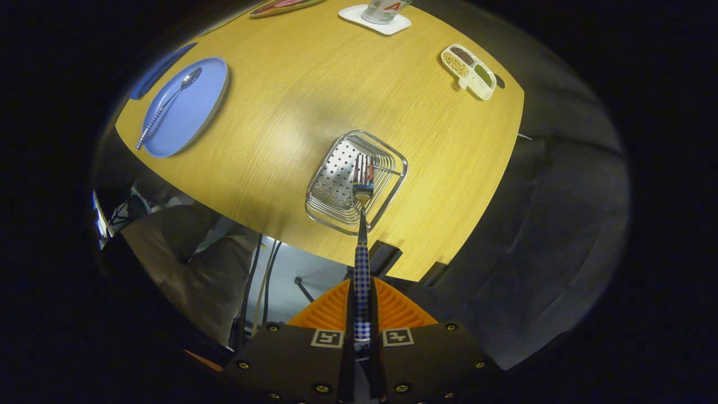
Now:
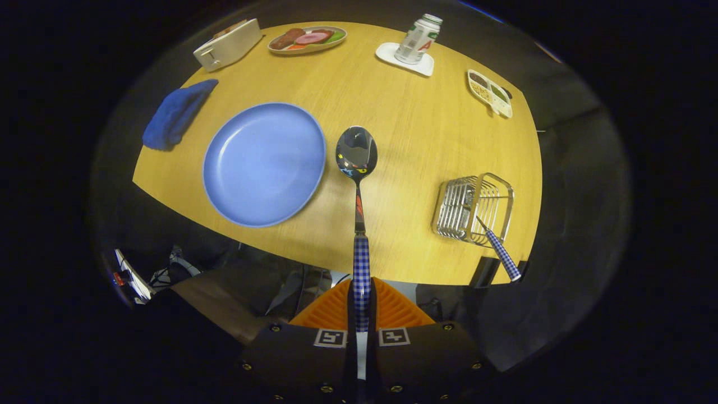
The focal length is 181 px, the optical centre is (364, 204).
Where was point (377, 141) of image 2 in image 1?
[284, 88]
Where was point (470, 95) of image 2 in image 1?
[437, 62]
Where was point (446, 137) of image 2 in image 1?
[369, 92]
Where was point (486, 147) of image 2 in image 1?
[426, 115]
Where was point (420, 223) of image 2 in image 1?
[297, 176]
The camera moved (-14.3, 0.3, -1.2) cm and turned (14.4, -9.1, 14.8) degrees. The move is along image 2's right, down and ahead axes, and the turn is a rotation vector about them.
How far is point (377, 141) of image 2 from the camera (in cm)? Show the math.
Same point in image 1: (284, 88)
Lens distortion: too large to triangulate
Depth by eye ≈ 26.2 cm
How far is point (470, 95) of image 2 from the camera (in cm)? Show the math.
Same point in image 1: (437, 62)
Lens distortion: too large to triangulate
Depth by eye ≈ 28.6 cm
